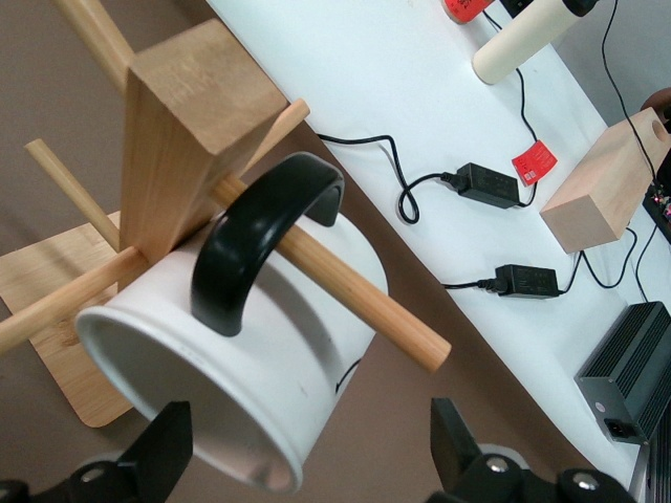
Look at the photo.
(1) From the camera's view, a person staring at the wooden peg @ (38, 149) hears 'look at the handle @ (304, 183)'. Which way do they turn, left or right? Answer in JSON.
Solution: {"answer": "right"}
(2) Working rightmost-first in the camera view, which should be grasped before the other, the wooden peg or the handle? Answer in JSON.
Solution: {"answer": "the handle"}
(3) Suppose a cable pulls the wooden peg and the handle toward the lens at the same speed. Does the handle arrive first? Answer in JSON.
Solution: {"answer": "yes"}
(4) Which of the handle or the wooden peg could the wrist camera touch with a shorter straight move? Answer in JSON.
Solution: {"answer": "the handle"}
